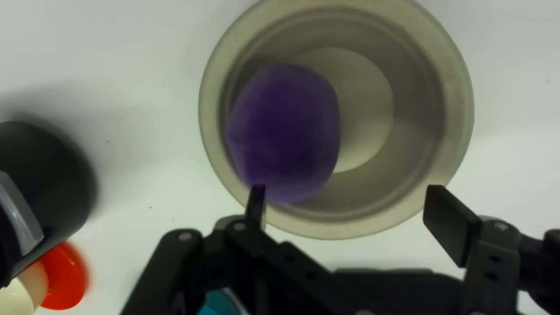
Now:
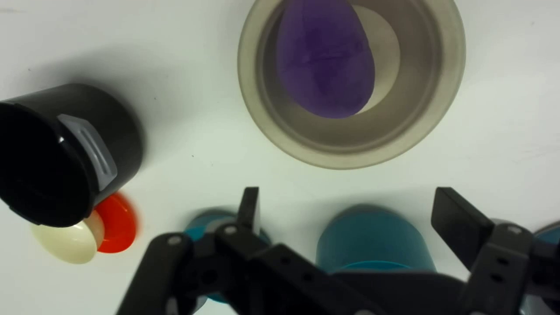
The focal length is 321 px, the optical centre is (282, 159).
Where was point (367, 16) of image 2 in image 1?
[356, 64]
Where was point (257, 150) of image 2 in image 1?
[225, 206]
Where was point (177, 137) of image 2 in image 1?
[133, 186]
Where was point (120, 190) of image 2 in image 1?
[66, 240]
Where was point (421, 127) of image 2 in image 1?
[415, 202]
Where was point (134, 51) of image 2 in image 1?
[83, 88]
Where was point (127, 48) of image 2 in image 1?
[75, 84]
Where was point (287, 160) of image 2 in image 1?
hidden
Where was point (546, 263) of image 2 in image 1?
on the gripper
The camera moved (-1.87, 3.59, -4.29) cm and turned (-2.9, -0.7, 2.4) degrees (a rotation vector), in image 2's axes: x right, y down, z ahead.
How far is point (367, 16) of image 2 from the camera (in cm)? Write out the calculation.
In image 1: (356, 64)
Lens distortion: small
With the camera's turn undone = (356, 64) rotated by (2.9, 0.7, -2.4) degrees = (357, 43)
Shift in y = 43 − 16 = 27 px
Pixels from centre = 43 − 159 = -116 px
Depth = (focal length × move down − pixels from centre × move ahead) ÷ shift = (321 × 3.59 − (-116) × (-4.29)) ÷ 27 = (1152.39 − 497.64) ÷ 27 = 654.75 ÷ 27 = 24.2 cm
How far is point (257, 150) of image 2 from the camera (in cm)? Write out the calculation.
In image 1: (225, 206)
Lens distortion: small
With the camera's turn undone = (225, 206) rotated by (2.9, 0.7, -2.4) degrees = (231, 192)
Shift in y = 192 − 150 = 42 px
Pixels from centre = 192 − 159 = 33 px
Depth = (focal length × move down − pixels from centre × move ahead) ÷ shift = (321 × 3.59 − 33 × (-4.29)) ÷ 42 = (1152.39 − (-141.57)) ÷ 42 = 1293.96 ÷ 42 = 30.8 cm
